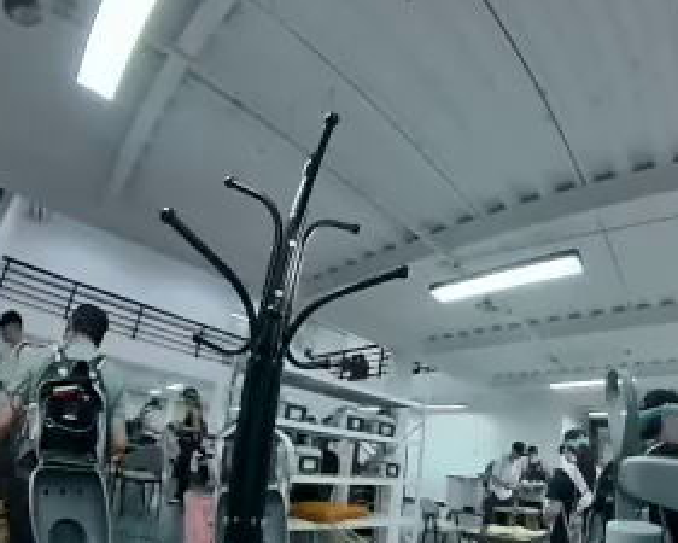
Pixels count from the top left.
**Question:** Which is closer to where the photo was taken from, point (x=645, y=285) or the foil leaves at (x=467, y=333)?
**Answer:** not in view

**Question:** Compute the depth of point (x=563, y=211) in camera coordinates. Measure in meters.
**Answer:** 2.06 meters

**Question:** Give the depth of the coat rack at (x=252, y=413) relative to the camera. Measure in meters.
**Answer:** 0.51 meters

